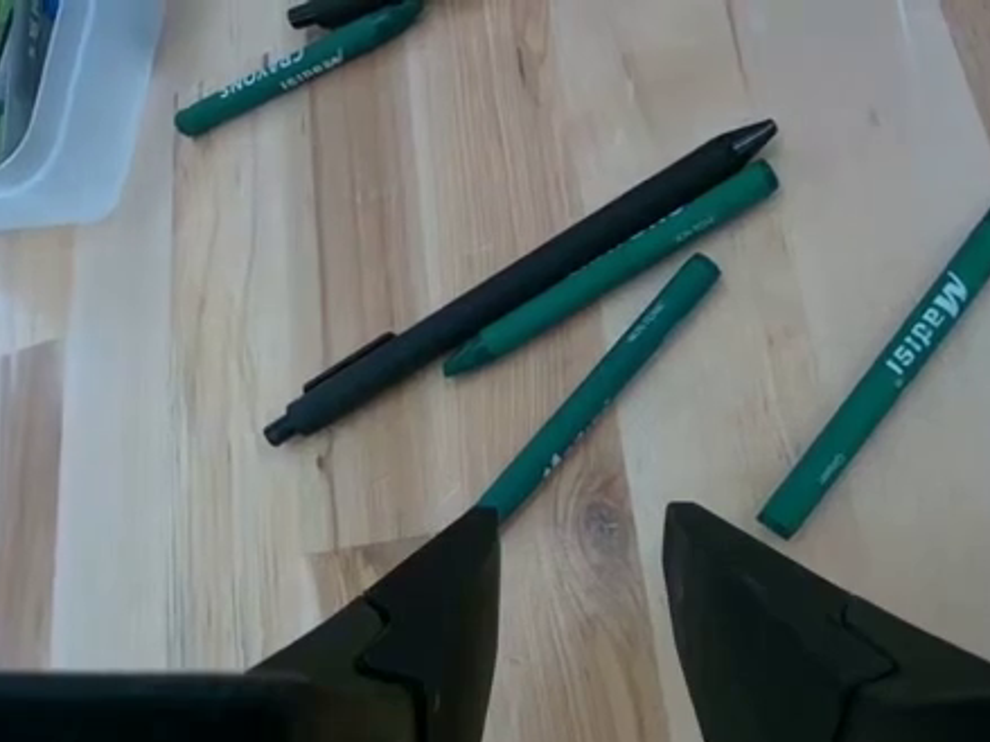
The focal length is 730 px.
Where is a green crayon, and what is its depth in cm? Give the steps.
Location: (747, 190)
Opposite edges: (445, 373), (772, 173)
Size in the image = sqrt((772 - 445)**2 + (373 - 173)**2) = 383 px
Real size ~ 8.7 cm
Depth = focal length * real size / size in the image = 730 * 8.7 / 383 = 16.6 cm
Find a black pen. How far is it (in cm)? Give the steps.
Location: (391, 359)
Opposite edges: (267, 435), (771, 122)
Size in the image = sqrt((771 - 267)**2 + (435 - 122)**2) = 593 px
Real size ~ 14.4 cm
Depth = focal length * real size / size in the image = 730 * 14.4 / 593 = 17.7 cm
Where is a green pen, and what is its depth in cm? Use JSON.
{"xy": [988, 246], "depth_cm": 14.3}
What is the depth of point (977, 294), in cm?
14.6
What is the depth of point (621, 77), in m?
0.187
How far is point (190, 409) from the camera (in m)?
0.210
